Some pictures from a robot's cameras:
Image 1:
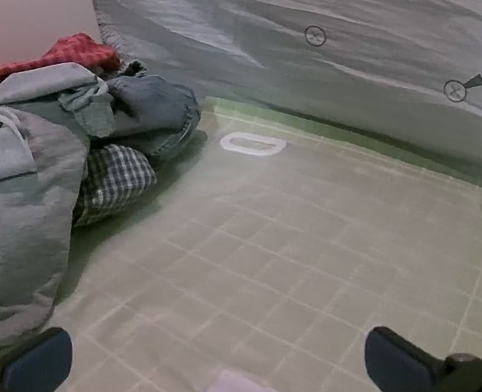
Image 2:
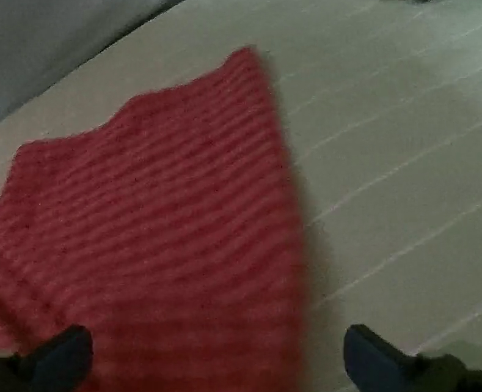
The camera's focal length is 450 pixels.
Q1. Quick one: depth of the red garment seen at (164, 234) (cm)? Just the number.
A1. 28.4

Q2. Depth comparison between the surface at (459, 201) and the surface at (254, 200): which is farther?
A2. surface at (254, 200)

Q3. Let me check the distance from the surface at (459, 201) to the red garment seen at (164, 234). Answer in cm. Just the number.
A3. 17.6

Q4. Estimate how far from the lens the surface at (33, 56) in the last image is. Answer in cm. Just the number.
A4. 53.2

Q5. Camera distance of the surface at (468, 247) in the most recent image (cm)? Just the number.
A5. 19.4

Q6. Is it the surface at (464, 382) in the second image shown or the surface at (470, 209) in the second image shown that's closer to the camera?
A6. surface at (464, 382) in the second image shown

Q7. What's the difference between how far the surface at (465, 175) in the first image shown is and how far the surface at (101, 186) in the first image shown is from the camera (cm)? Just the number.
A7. 8.1

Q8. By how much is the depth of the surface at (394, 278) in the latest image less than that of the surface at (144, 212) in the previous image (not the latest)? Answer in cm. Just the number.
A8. 31.6

